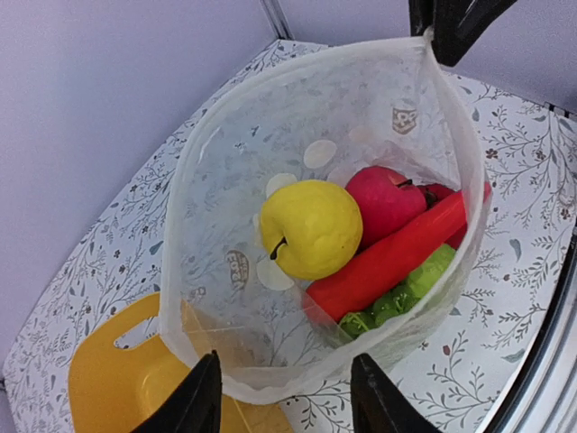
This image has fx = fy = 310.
Q1. Does a forward move of 20 centimeters leave the gripper's fingertips short of the green fruit at pixel (419, 281)? Yes or no?
A1. No

Q2. Assuming the fingertips can cover 5 centimeters in a straight line, is the yellow fruit at pixel (311, 223) close enough for them to reach? Yes or no?
A2. No

Q3. Would the red apple at pixel (389, 200) need to travel left to come in line with the gripper, which stays still? Yes or no?
A3. Yes

